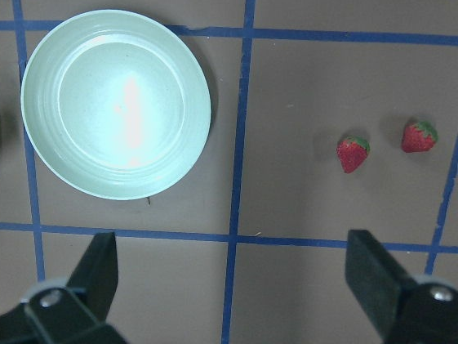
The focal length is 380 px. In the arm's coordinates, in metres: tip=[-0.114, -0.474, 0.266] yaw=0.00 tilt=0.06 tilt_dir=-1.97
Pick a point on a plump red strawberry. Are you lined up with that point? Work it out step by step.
Plump red strawberry: at (353, 148)
Going straight down, the gripper lands at: (224, 118)
Offset right in the picture: about 0.133 m
Offset up in the picture: about -0.028 m
Picture right, in the arm's axes = (cos(yaw), sin(yaw)) = (cos(0.00), sin(0.00)) = (1.000, 0.000)
Picture up, in the arm's axes = (-sin(yaw), cos(yaw)) = (0.000, 1.000)
Move = offset right * picture right + offset up * picture up = 0.133 * (1.000, 0.000) + (-0.028) * (0.000, 1.000) = (0.133, -0.028) m
New position = tip + move = (-0.114, -0.474) + (0.133, -0.028) = (0.019, -0.502) m
Length of the move = sqrt(0.133^2 + (-0.028)^2) = 0.136 m
Lined up (within 0.02 m)? 0.136 >= 0.02, so no
